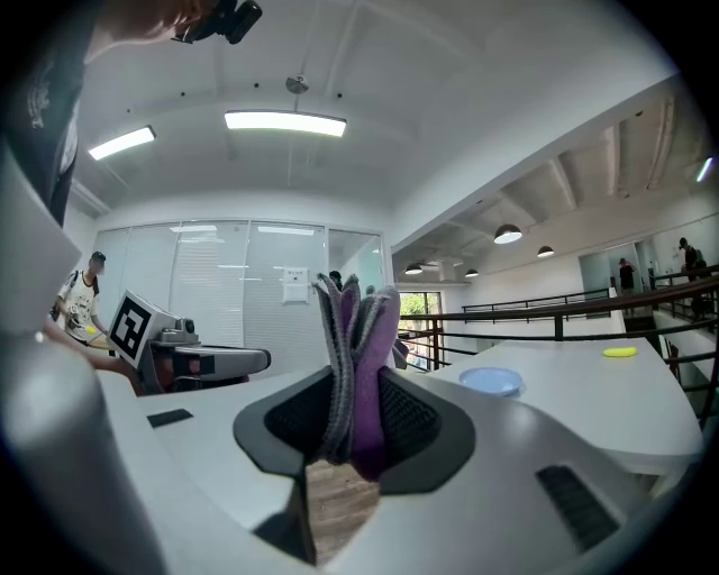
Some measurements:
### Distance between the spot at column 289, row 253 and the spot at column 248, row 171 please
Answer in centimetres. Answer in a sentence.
Between the spot at column 289, row 253 and the spot at column 248, row 171, the distance is 166 centimetres.

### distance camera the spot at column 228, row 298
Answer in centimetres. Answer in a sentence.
The spot at column 228, row 298 has a depth from the camera of 189 centimetres.

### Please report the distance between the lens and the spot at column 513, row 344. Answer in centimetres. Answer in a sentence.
The distance between the camera and the spot at column 513, row 344 comes out to 94 centimetres.

